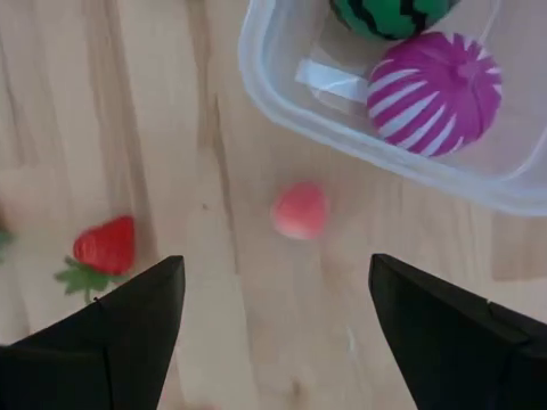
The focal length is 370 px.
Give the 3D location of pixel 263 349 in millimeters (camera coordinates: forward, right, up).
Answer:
(224, -6, -88)

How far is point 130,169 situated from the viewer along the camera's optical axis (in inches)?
8.11

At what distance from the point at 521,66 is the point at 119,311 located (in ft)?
0.72

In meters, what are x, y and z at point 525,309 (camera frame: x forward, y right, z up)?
(0.218, 0.141, -0.059)

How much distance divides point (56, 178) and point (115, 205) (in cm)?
3.9

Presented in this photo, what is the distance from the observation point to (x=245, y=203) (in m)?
0.21

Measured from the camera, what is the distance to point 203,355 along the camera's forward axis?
225mm

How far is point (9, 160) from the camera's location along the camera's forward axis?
205 millimetres

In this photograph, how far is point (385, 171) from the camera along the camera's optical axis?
0.672 feet

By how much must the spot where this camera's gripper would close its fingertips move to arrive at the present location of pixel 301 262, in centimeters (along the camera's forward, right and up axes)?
(10.5, 1.5, -1.4)

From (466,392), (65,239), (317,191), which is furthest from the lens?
(65,239)

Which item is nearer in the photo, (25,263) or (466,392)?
(466,392)

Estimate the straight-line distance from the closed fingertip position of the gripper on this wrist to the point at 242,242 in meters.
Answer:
0.10

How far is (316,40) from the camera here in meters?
0.19

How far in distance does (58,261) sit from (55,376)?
0.20 meters

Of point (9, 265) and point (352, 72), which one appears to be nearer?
point (352, 72)

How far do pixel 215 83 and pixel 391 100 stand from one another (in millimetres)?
91

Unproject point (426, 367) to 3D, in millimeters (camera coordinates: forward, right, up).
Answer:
(81, 32, -35)

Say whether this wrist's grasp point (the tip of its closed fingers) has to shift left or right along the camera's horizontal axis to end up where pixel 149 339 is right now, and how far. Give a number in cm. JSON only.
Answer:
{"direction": "left", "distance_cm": 2.6}

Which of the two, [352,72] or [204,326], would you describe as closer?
[352,72]

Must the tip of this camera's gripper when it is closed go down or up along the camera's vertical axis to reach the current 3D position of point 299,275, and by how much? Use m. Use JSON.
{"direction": "down", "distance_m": 0.022}

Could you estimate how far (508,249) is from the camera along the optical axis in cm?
21.2

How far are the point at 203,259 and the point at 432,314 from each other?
15.5 centimetres

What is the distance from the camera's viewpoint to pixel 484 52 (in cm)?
16.0

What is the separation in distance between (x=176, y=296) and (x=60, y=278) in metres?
0.13

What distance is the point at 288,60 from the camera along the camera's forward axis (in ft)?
0.64

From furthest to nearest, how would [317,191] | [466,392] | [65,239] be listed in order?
[65,239], [317,191], [466,392]
